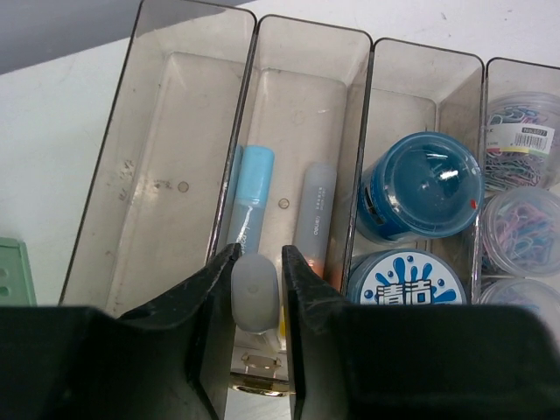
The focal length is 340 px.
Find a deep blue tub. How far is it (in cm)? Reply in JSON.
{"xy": [422, 185], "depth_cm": 20.0}
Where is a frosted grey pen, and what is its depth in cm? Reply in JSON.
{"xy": [315, 206], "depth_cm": 25.4}
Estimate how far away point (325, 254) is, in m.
0.247
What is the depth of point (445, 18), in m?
0.306
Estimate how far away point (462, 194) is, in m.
0.201
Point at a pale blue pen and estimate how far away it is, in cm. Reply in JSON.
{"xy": [254, 188], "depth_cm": 24.7}
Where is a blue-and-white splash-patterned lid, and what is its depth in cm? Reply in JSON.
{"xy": [407, 282], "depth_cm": 19.0}
